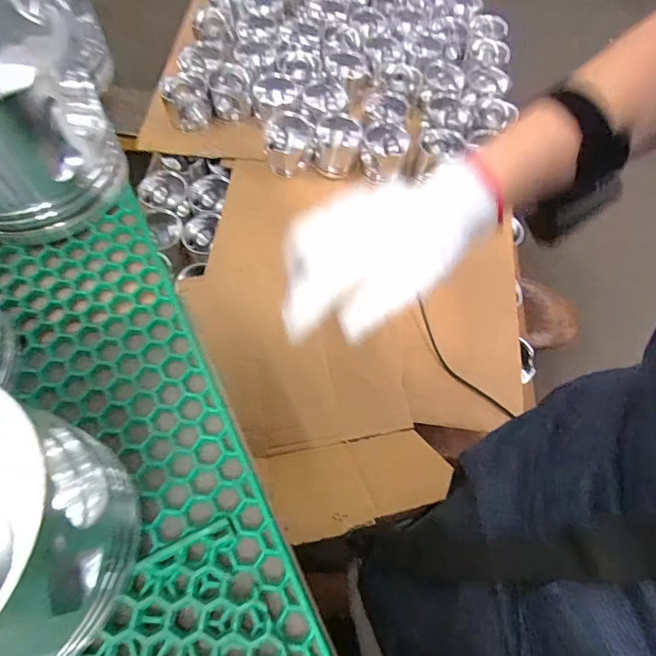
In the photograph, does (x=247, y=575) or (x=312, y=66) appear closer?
(x=247, y=575)

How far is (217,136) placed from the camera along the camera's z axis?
85.1 centimetres

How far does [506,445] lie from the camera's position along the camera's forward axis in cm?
37.4

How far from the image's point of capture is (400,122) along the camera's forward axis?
0.834 m

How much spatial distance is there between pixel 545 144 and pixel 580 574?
262 millimetres

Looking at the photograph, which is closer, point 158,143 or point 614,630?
point 614,630

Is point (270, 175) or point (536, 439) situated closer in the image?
point (536, 439)

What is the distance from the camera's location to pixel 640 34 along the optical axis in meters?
0.279

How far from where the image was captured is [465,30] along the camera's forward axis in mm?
994

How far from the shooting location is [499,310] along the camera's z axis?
0.796 m

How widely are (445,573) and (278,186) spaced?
691 mm

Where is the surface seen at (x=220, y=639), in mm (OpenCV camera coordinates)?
(-38, 109, 152)

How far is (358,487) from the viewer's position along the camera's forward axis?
19.70 inches

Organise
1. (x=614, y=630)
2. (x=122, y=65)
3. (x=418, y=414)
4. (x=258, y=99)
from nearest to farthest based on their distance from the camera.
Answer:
(x=614, y=630)
(x=418, y=414)
(x=258, y=99)
(x=122, y=65)

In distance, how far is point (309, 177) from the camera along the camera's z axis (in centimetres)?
82.5

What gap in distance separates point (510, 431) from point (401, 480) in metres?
0.160

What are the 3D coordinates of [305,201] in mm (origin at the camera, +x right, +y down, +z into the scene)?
(-43, -236, 809)

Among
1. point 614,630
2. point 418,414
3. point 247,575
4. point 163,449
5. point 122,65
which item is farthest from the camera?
point 122,65

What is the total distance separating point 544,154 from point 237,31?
86.8 centimetres

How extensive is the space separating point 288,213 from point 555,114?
55.6cm

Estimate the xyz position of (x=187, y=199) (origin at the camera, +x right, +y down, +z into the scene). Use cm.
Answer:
(-26.8, -24.5, 82.7)

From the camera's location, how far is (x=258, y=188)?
80.5 cm

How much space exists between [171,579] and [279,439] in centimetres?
46.7
